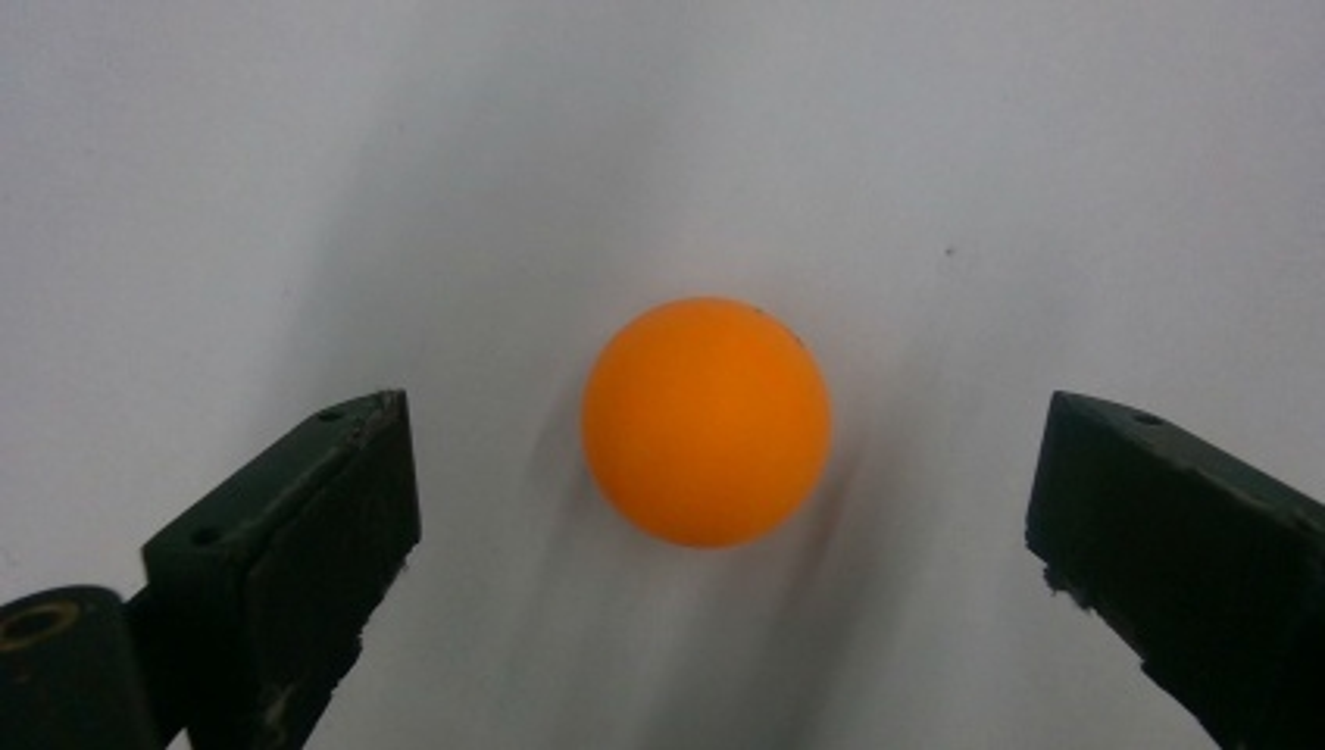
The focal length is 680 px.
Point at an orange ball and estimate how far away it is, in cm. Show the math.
Pixel: (704, 417)
Opposite edges: (582, 421), (829, 421)
Size in the image = 829 - 582 = 247 px
Real size ~ 4.0 cm
Distance = focal length * real size / size in the image = 680 * 4.0 / 247 = 11.0 cm
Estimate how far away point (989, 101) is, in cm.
13.4
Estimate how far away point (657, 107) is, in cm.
14.6
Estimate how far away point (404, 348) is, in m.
0.152
